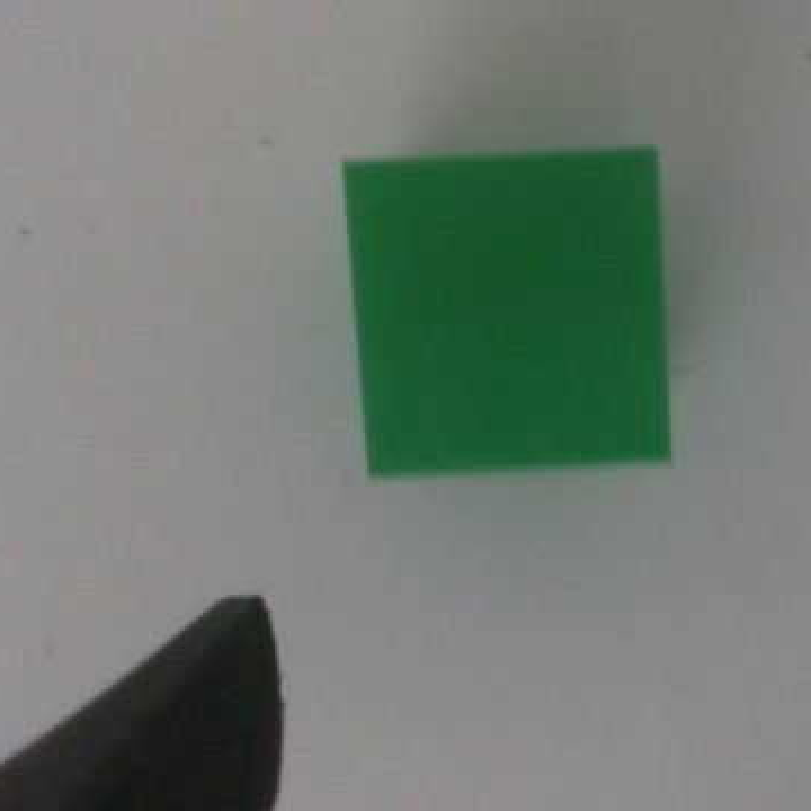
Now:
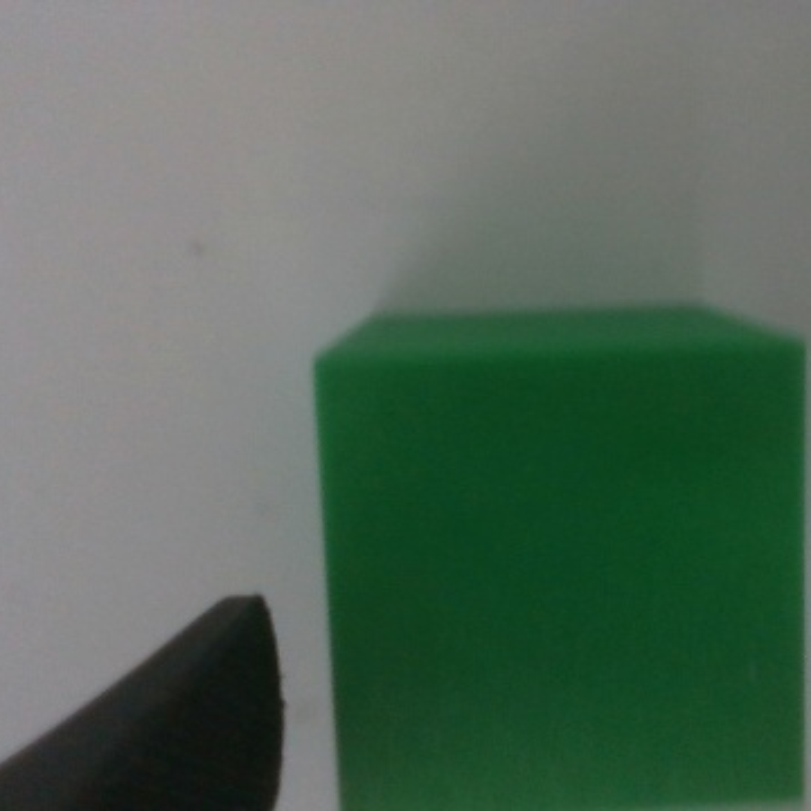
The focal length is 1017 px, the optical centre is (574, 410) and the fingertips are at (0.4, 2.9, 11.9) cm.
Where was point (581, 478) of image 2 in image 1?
[513, 245]
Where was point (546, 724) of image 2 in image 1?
[494, 408]
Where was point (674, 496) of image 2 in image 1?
[576, 261]
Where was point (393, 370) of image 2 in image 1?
[395, 172]
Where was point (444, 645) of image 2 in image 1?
[426, 351]
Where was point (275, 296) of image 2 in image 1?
[320, 173]
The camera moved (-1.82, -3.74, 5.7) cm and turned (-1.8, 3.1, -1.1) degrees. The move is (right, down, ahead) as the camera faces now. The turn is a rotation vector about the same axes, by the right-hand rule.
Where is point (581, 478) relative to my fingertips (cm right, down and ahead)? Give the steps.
In image 1: (513, 245)
Lens distortion: small
Without the rotation = (513, 245) rotated by (1.8, -3.1, 1.1) degrees = (461, 209)
Disparity in y = 209 - 478 = -269 px
Pixels from centre = 209 - 410 = -201 px
Depth = (focal length * move down - pixels from centre * move ahead) / disparity = (1017 * (-3.74) - (-201) * 5.7) / (-269) = (-3803.58 - (-1145.7)) / (-269) = -2657.88 / (-269) = 9.9 cm
Right of the camera = (x - centre x) * depth / focal length = (581 - 574) * 9.9 / 1017 = 0.1 cm
Down from the camera = (y - centre y) * depth / focal length = (478 - 410) * 9.9 / 1017 = 0.7 cm
From the fingertips = (right, down, depth) - fingertips = (0.1, 0.7, 9.9) - (0.4, 2.9, 11.9) = (-0.3, -2.2, -2.0) cm
Between the fingers? no
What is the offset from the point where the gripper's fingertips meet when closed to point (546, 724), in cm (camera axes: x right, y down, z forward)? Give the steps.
In image 1: (494, 408)
Lens distortion: small
Without the rotation = (494, 408) rotated by (1.8, -3.1, 1.1) degrees = (439, 374)
Disparity in y = 374 - 724 = -350 px
Pixels from centre = 374 - 410 = -36 px
Depth = (focal length * move down - pixels from centre * move ahead) / disparity = (1017 * (-3.74) - (-36) * 5.7) / (-350) = (-3803.58 - (-205.2)) / (-350) = -3598.38 / (-350) = 10.3 cm
Right of the camera = (x - centre x) * depth / focal length = (546 - 574) * 10.3 / 1017 = -0.3 cm
Down from the camera = (y - centre y) * depth / focal length = (724 - 410) * 10.3 / 1017 = 3.2 cm
From the fingertips = (right, down, depth) - fingertips = (-0.3, 3.2, 10.3) - (0.4, 2.9, 11.9) = (-0.7, 0.3, -1.6) cm
Between the fingers? yes
